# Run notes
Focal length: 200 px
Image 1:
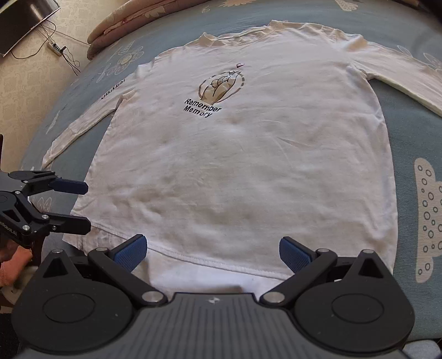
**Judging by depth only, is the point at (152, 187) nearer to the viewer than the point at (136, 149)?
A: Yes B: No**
A

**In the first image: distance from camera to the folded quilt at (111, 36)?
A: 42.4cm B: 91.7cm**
B

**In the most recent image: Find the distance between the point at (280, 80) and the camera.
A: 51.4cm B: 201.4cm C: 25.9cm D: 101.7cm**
C

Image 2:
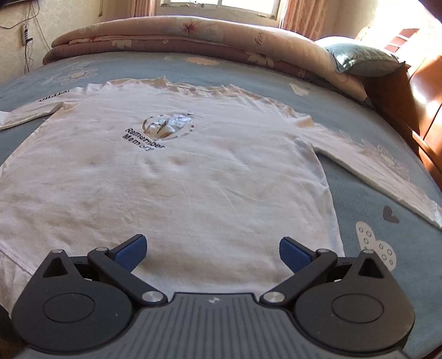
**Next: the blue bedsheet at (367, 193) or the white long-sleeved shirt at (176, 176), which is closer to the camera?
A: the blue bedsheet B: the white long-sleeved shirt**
B

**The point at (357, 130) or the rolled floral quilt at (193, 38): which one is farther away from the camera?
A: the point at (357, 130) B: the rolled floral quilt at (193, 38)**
B

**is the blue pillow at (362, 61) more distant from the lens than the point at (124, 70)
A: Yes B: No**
A

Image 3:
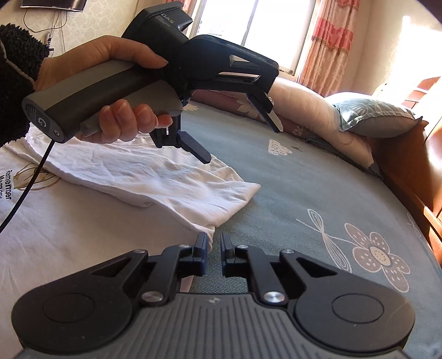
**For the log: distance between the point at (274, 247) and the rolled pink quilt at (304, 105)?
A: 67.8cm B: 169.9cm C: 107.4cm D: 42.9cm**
A

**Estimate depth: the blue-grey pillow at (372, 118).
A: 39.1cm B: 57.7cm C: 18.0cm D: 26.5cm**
B

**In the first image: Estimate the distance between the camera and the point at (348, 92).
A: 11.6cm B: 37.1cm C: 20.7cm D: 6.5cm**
C

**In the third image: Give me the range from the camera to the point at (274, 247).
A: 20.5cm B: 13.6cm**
A

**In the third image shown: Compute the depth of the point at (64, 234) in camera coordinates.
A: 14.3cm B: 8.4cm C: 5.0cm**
A

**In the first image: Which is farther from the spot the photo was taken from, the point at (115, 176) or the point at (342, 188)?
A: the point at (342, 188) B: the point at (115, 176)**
B

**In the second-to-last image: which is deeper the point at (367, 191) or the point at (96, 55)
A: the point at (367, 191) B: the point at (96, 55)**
B

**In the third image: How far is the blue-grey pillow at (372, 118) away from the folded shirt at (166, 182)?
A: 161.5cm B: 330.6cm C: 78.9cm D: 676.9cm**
C

